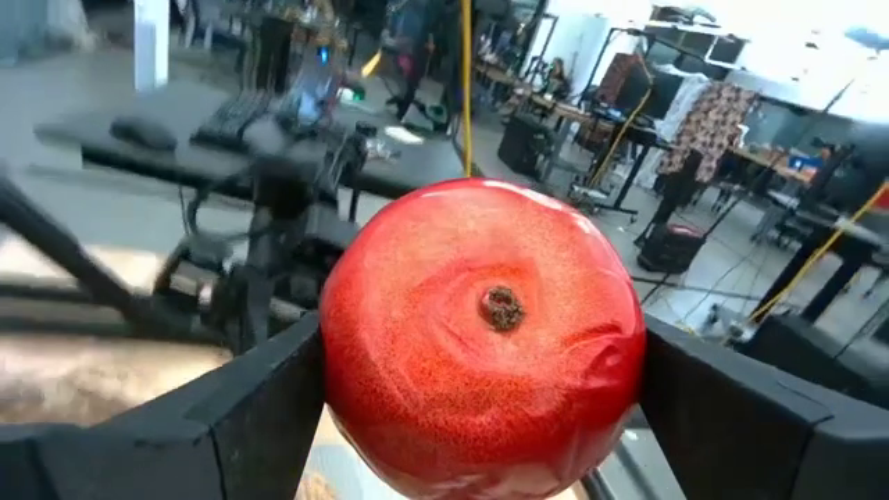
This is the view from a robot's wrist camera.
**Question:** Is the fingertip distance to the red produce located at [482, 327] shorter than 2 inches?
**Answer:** yes

